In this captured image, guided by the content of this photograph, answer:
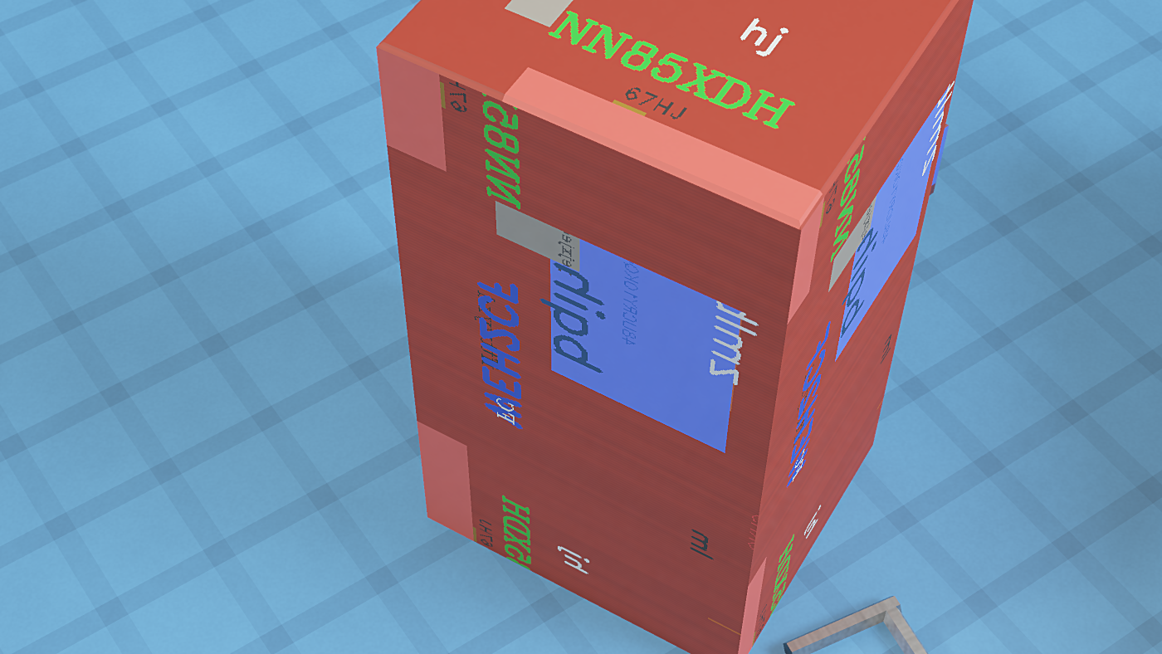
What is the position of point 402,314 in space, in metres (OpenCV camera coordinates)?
(-0.039, -0.003, 0.414)

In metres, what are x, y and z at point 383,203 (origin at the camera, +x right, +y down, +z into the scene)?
(-0.045, -0.028, 0.434)

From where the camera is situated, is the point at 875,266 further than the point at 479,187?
Yes

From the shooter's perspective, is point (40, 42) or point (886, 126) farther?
point (40, 42)

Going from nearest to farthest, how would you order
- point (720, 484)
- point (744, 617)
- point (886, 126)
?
1. point (886, 126)
2. point (720, 484)
3. point (744, 617)

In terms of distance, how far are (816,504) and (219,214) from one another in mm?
158

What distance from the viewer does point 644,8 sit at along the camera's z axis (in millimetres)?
283

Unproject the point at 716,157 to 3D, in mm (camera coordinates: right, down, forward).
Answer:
(19, -24, 264)

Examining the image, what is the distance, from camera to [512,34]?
279 mm

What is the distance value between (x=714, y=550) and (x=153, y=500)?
0.123m

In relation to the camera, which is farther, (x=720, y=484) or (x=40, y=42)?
(x=40, y=42)

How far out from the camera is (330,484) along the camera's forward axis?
1.270 feet

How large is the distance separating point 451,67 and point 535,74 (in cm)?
1.2

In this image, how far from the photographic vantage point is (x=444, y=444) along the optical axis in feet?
1.166

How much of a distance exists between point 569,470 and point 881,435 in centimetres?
8.7

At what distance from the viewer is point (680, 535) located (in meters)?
0.333

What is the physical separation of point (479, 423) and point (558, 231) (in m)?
0.066

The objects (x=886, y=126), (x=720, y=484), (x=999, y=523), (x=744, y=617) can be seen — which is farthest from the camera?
(x=999, y=523)

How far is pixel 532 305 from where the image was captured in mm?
306

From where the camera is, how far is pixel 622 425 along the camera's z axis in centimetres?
31.7

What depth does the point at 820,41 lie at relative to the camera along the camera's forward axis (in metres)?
0.279

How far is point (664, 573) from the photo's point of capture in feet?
1.134

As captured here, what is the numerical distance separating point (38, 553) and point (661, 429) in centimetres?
14.1
